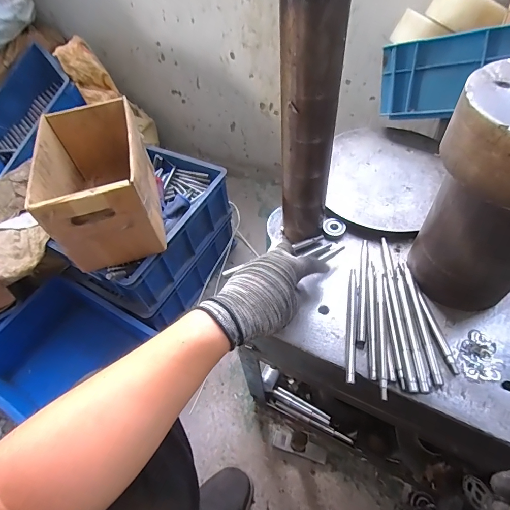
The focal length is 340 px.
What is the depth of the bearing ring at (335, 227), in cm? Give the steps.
Edges: (322, 228), (346, 228)
Real size ≈ 3.9 cm
Apparent size = 346 − 322 = 24 px
Depth = focal length × real size / apparent size = 340 × 3.9 / 24 = 55.2 cm
